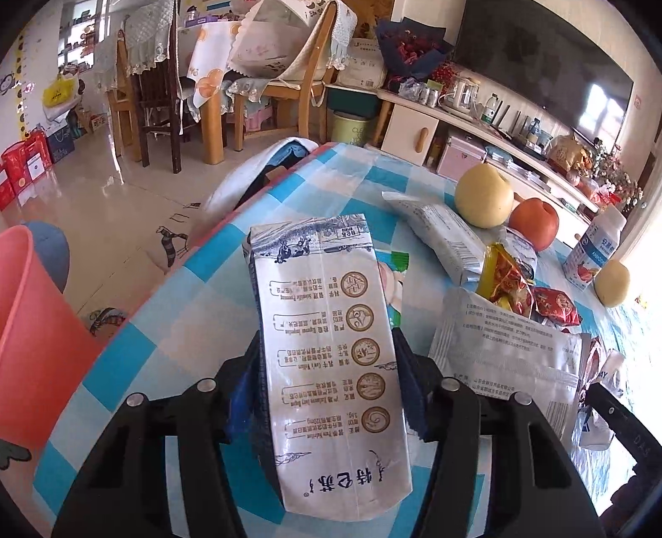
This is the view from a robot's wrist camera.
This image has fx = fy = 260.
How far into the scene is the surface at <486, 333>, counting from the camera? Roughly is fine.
about 13 cm

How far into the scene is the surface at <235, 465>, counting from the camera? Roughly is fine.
about 10 cm

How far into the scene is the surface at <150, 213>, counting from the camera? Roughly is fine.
about 90 cm

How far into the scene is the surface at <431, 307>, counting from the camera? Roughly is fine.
about 19 cm

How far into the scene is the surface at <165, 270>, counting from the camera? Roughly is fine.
about 41 cm

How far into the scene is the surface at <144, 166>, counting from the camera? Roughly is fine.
about 115 cm

